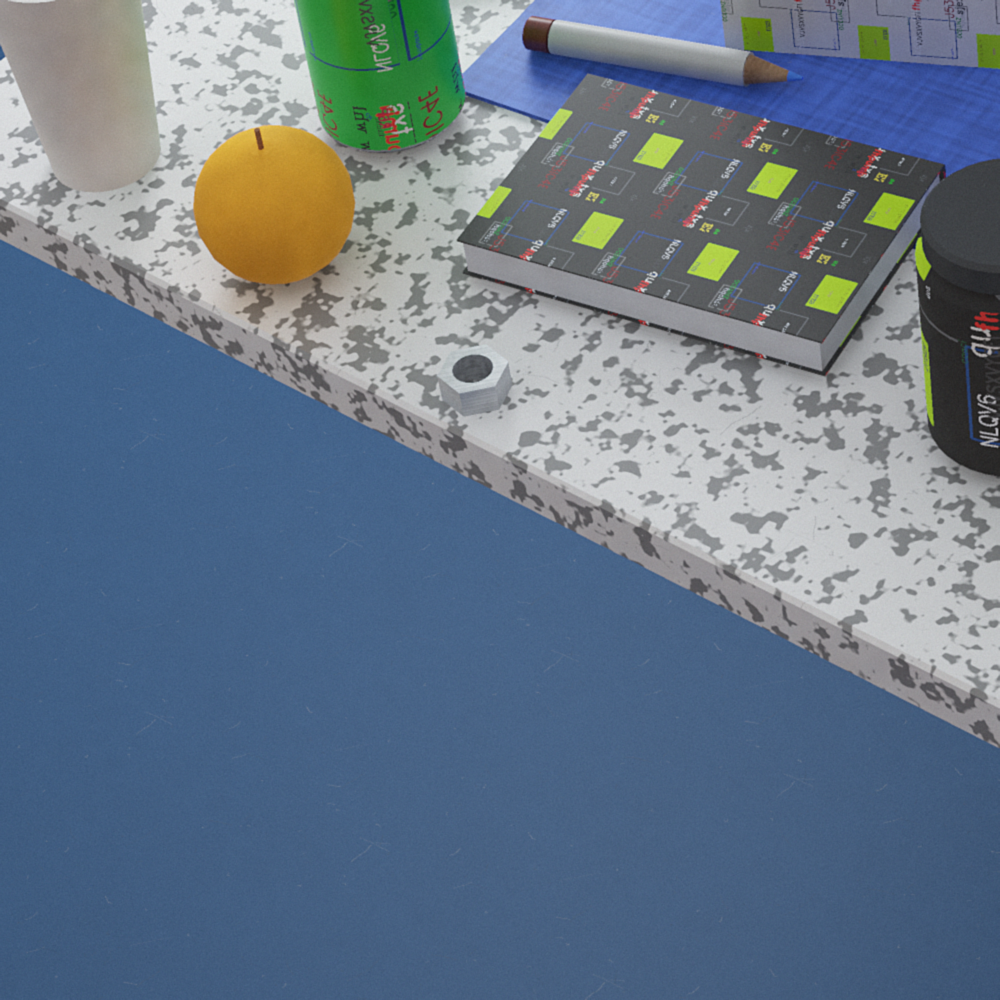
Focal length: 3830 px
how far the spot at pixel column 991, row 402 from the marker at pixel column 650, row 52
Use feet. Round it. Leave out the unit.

1

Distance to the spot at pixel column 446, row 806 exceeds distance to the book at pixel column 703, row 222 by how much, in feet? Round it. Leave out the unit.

2

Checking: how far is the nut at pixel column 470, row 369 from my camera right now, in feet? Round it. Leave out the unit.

5

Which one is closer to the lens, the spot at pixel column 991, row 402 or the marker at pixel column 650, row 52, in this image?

spot at pixel column 991, row 402

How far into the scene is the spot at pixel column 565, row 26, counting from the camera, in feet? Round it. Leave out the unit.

6

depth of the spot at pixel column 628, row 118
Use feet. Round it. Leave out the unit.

5

